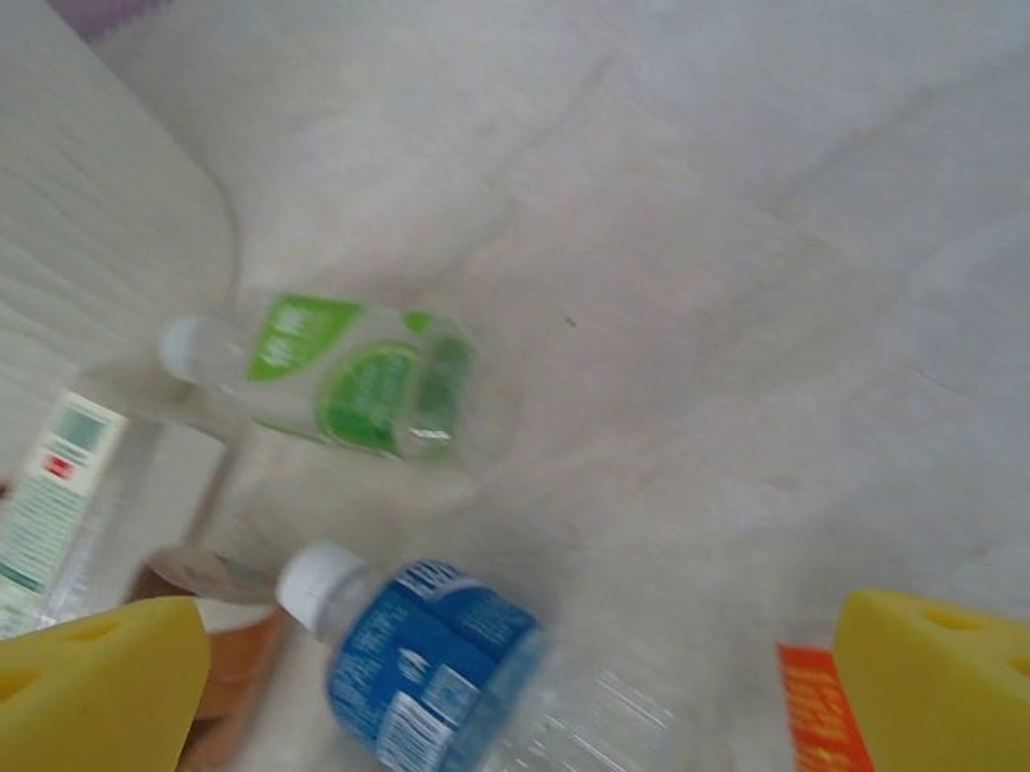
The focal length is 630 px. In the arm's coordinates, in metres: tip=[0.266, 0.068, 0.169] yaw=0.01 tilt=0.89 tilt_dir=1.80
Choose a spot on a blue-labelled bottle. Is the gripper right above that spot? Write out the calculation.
Blue-labelled bottle: pixel (428, 650)
Spot straight below the gripper: (631, 643)
Gap right in the image ≈ -0.053 m
Gap up in the image ≈ -0.002 m
Image right, in the arm's axes = (cos(yaw), sin(yaw)) = (cos(0.01), sin(0.01)) = (1.000, 0.010)
Image up, in the arm's axes = (-sin(yaw), cos(yaw)) = (-0.010, 1.000)
Move = gap right * image right + gap up * image up = -0.053 * (1.000, 0.010) + (-0.002) * (-0.010, 1.000) = (-0.053, -0.003) m
Target = tip + move = (0.266, 0.068) + (-0.053, -0.003) = (0.213, 0.065) m
Length of the move = sqrt((-0.053)^2 + (-0.003)^2) = 0.053 m
Lined up (within 0.02 m)? 0.053 >= 0.02, so no
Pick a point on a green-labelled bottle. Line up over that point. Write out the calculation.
Green-labelled bottle: pixel (348, 378)
Spot straight below the gripper: (631, 643)
Gap right in the image ≈ -0.090 m
Gap up in the image ≈ 0.093 m
Image right, in the arm's axes = (cos(yaw), sin(yaw)) = (cos(0.01), sin(0.01)) = (1.000, 0.010)
Image up, in the arm's axes = (-sin(yaw), cos(yaw)) = (-0.010, 1.000)
Move = gap right * image right + gap up * image up = -0.090 * (1.000, 0.010) + 0.093 * (-0.010, 1.000) = (-0.091, 0.092) m
Target = tip + move = (0.266, 0.068) + (-0.091, 0.092) = (0.175, 0.160) m
Length of the move = sqrt((-0.091)^2 + 0.092^2) = 0.129 m
Already lined up (within 0.02 m)? 0.129 >= 0.02, so no
